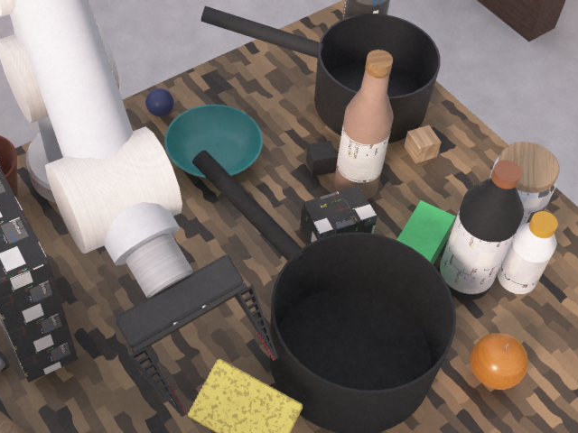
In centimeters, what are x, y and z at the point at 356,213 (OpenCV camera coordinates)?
(8.4, -0.4, 108.8)

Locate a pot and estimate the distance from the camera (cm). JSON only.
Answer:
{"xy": [349, 320], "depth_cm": 105.8}

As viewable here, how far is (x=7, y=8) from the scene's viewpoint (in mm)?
880

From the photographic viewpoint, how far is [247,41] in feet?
7.637

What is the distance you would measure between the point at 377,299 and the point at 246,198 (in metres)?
0.215

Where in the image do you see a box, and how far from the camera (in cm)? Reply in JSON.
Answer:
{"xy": [337, 215], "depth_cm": 108.4}

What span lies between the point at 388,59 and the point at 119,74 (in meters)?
1.352

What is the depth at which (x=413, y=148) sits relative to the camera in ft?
3.969

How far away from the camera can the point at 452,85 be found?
7.453ft

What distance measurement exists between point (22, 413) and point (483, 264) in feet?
1.814

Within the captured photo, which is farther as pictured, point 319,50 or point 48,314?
point 319,50

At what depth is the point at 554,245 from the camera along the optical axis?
1.035m

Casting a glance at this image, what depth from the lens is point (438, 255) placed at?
1.127 metres

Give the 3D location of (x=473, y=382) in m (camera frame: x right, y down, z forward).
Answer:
(0.216, 0.194, 1.023)

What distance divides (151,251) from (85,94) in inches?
6.74

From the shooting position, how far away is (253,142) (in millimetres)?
1201

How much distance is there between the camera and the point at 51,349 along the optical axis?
96.3cm

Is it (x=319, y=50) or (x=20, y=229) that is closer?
(x=20, y=229)

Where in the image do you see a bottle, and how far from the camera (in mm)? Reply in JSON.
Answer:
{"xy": [528, 253], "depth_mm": 1033}

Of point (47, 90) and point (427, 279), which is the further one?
point (427, 279)
